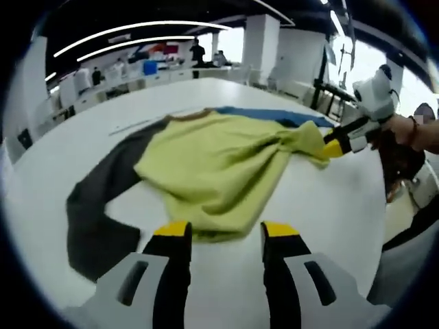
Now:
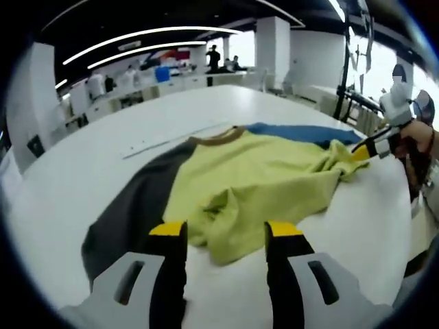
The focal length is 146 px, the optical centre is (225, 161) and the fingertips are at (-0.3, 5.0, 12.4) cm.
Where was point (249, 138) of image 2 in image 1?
[215, 116]
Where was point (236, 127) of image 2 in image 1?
[206, 109]
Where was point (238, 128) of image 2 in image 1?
[208, 109]
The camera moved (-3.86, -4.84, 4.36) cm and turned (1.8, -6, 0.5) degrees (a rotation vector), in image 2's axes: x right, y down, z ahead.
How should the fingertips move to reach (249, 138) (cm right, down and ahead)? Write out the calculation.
Match in image 1: (215, 116)
Lens distortion: small
With the camera's turn undone = (215, 116) rotated by (-1.8, 6, -0.5) degrees = (230, 121)
Parallax in x = 230 - 249 = -19 px
Pixels from centre = 230 - 225 = 5 px
Depth = (focal length * move right - pixels from centre * move ahead) / parallax = (146 * (-3.86) - 5 * 4.36) / (-19) = (-563.56 - 21.8) / (-19) = -585.36 / (-19) = 30.8 cm
Right of the camera ≈ 5.2 cm
Down from the camera ≈ -5.1 cm
From the fingertips = (right, down, depth) - fingertips = (5.2, -5.1, 30.8) - (-0.3, 5.0, 12.4) = (5.5, -10.1, 18.4) cm
Between the fingers? no
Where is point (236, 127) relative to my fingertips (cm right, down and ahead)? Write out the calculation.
Match in image 1: (206, 109)
Lens distortion: too large to triangulate
Depth ≈ 33.5 cm
Right of the camera ≈ 2.6 cm
Down from the camera ≈ -8.0 cm
From the fingertips = (right, down, depth) - fingertips = (2.6, -8.0, 33.5) - (-0.3, 5.0, 12.4) = (2.9, -13.0, 21.1) cm
Between the fingers? no
